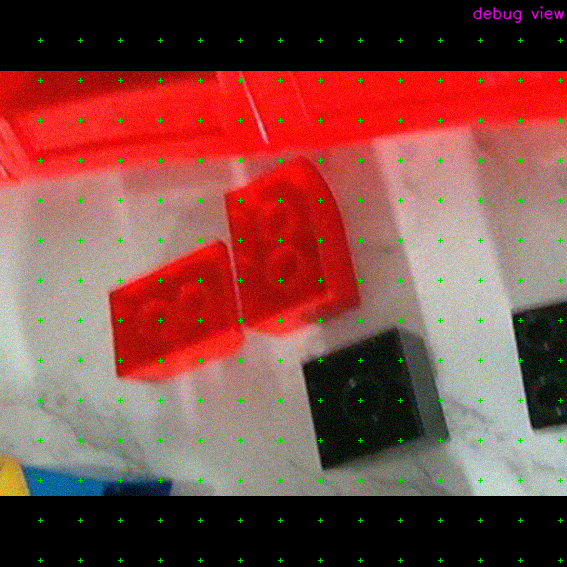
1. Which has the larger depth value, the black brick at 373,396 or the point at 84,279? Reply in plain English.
The point at 84,279.
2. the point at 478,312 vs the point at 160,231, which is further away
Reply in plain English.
The point at 160,231, I'd say.
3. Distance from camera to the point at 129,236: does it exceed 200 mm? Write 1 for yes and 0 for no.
1
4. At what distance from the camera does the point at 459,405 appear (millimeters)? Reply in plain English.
It's roughly 221 mm from the lens.
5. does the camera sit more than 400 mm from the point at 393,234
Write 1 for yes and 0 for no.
0
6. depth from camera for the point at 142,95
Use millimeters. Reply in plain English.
That's 256 mm.
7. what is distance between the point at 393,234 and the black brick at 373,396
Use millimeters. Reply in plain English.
The distance is about 57 mm.
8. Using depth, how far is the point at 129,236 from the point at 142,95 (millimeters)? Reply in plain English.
Around 70 mm.
